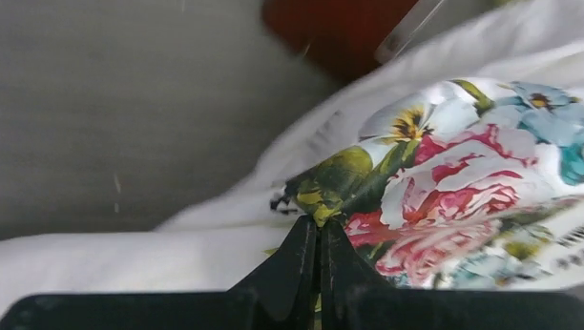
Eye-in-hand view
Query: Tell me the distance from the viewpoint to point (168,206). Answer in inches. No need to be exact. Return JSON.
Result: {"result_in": 12}
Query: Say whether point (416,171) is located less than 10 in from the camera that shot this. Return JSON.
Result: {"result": true}
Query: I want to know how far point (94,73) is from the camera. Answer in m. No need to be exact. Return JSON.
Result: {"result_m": 0.30}
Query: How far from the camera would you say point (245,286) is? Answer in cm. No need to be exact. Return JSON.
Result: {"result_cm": 8}
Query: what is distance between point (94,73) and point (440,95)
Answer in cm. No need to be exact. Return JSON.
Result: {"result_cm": 25}
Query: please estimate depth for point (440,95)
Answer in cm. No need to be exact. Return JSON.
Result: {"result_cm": 16}
